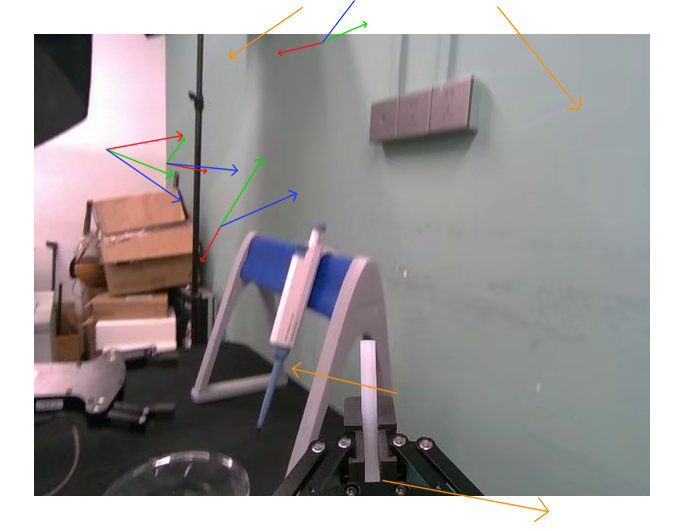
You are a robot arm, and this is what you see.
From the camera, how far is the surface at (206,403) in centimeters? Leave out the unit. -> 59.8
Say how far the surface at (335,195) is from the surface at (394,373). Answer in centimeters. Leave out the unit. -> 49.0
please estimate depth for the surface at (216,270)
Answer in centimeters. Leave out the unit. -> 180.1
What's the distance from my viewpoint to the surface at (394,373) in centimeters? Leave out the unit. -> 88.7
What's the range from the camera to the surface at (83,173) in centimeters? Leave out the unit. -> 226.8
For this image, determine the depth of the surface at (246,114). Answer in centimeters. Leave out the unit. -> 147.3
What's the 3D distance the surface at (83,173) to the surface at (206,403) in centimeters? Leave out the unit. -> 229.9
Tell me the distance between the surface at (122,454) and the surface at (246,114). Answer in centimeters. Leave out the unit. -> 131.7
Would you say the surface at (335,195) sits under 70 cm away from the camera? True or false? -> False
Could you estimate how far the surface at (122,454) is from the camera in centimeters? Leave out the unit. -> 46.6
